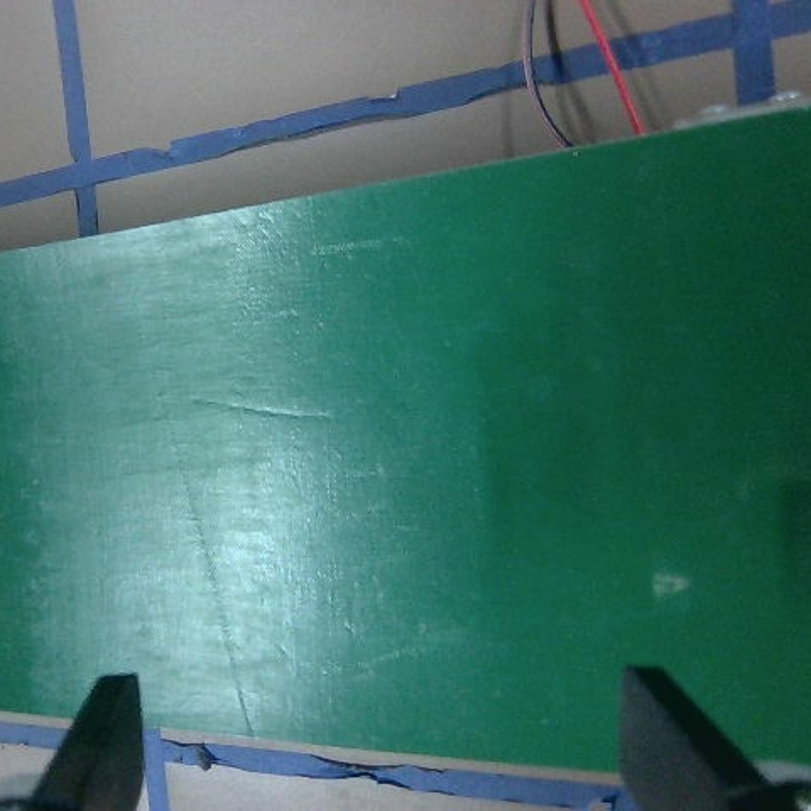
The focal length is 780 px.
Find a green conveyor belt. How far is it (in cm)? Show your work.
Pixel: (374, 465)
Opposite edges: (312, 198), (312, 740)
Span in the image = 740 − 198 = 542 px
True span ≈ 14.8 cm
Distance = focal length × true span ÷ span in the image = 780 × 14.8 ÷ 542 = 21.3 cm
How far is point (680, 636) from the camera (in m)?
0.181
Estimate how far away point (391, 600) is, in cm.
20.7
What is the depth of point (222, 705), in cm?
22.7
